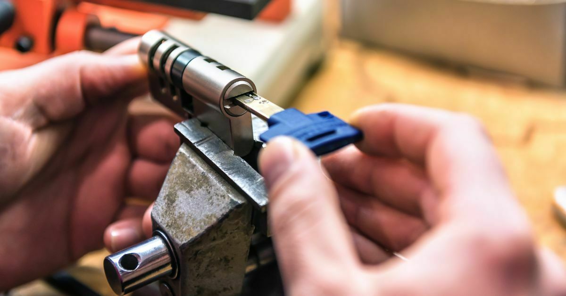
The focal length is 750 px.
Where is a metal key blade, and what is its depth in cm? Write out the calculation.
Pixel: (257, 105)
Endpoints: (234, 98), (280, 111)
Size in the image = sqrt((280 - 234)**2 + (111 - 98)**2) = 48 px
True size ~ 1.7 cm
Depth = focal length * true size / size in the image = 750 * 1.7 / 48 = 26.6 cm
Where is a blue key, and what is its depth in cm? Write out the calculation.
Pixel: (300, 125)
Endpoints: (234, 101), (359, 140)
Size in the image = sqrt((359 - 234)**2 + (140 - 101)**2) = 131 px
True size ~ 4.2 cm
Depth = focal length * true size / size in the image = 750 * 4.2 / 131 = 24.0 cm
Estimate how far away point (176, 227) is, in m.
0.262
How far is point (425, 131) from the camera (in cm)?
23.9
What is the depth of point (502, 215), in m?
0.201
